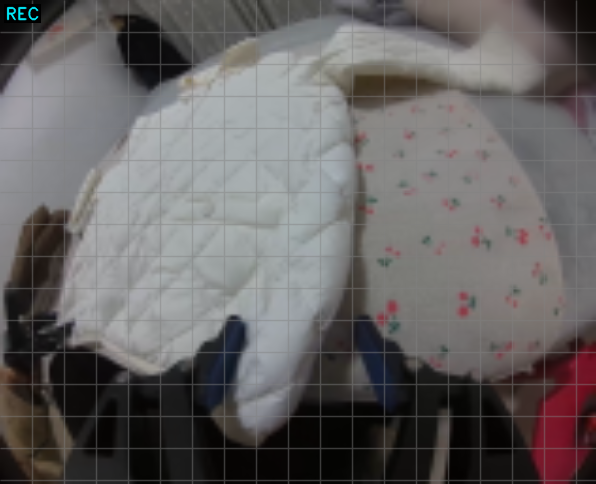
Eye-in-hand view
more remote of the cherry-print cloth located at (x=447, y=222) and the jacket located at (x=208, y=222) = jacket
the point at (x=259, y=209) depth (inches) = 6.4
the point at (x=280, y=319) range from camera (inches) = 3.8
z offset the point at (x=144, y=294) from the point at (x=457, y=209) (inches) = 1.3
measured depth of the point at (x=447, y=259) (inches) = 4.8
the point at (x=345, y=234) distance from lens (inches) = 4.6
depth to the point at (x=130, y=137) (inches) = 15.1
